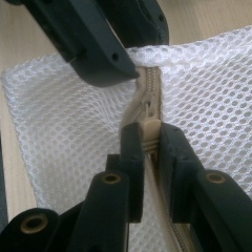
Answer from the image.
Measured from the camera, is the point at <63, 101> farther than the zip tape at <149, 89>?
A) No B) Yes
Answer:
B
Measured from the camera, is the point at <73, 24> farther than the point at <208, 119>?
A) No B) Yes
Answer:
A
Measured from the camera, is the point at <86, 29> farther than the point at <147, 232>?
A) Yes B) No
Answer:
B
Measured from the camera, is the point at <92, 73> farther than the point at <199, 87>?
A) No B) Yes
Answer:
A
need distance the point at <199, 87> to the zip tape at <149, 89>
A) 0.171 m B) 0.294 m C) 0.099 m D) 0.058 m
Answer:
D
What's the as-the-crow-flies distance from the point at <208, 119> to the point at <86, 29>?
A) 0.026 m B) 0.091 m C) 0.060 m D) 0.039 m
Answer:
B
